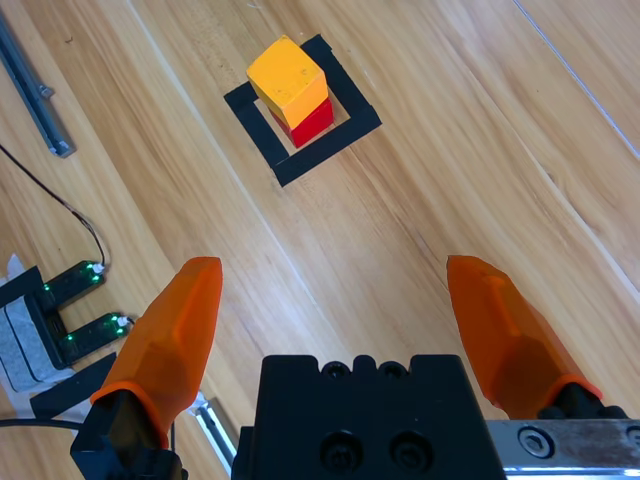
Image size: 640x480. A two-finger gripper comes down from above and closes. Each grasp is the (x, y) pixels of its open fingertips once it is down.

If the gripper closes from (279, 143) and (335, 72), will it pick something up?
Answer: Yes

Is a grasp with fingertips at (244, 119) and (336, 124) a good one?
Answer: No

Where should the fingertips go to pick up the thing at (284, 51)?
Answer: [[250, 124], [331, 61]]

